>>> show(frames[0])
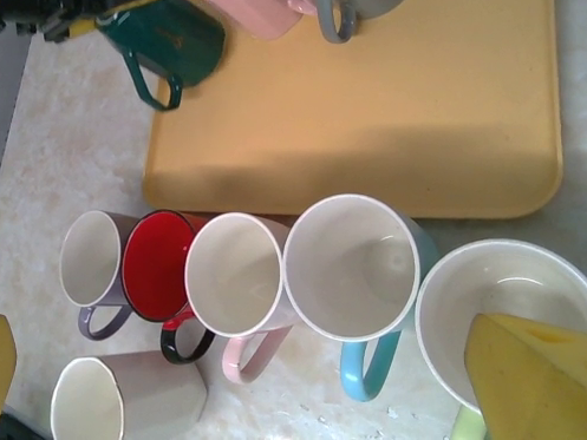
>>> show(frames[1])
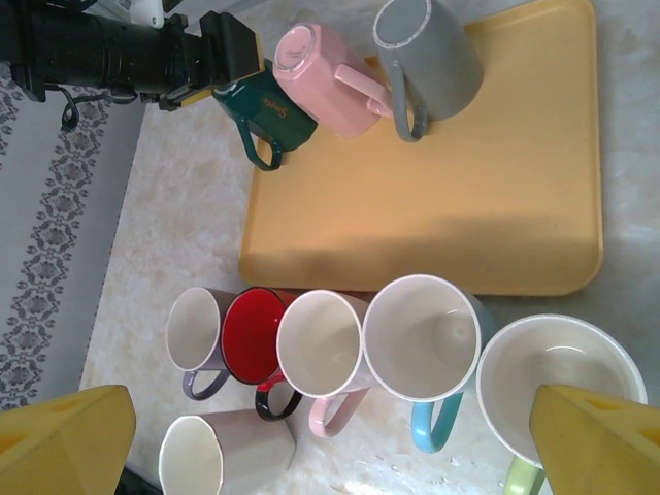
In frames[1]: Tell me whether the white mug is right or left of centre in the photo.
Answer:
left
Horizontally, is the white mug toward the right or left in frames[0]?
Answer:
left
